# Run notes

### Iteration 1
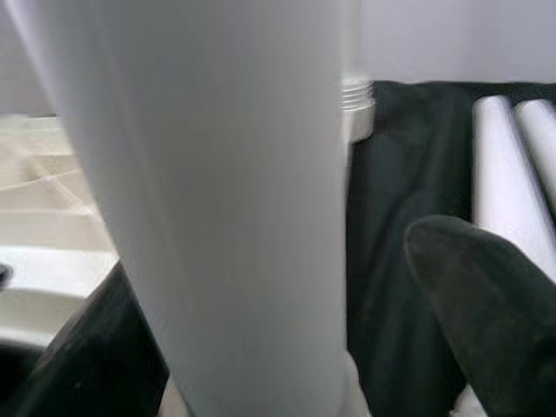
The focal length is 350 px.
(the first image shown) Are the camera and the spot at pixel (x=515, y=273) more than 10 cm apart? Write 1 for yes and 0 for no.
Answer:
0

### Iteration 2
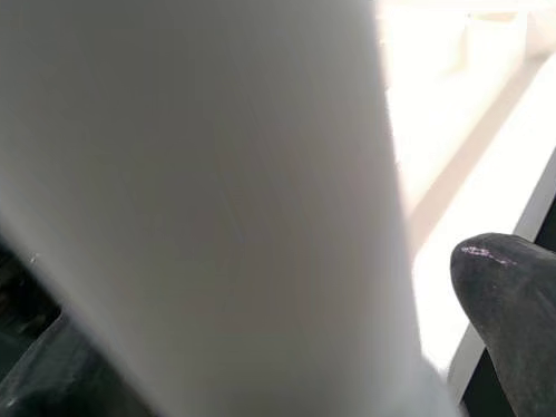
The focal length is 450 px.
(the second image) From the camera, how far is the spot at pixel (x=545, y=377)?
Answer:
6 cm
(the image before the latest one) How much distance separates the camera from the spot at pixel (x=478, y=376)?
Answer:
7 cm

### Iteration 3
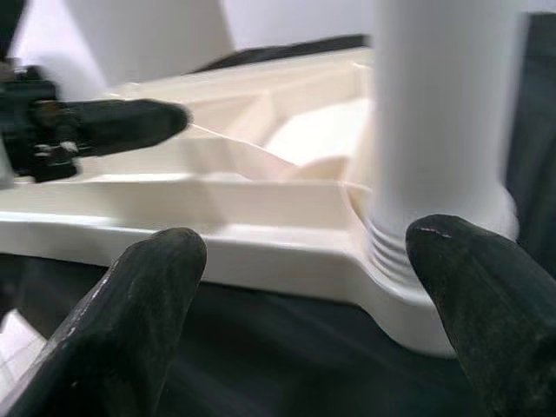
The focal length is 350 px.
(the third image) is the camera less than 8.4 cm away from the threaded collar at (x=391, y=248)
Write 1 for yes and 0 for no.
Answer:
0
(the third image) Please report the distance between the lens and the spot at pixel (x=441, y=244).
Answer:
8 cm
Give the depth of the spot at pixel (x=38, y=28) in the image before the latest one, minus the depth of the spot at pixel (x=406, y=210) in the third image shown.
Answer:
-9 cm
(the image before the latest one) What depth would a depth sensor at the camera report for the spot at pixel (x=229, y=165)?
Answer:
5 cm
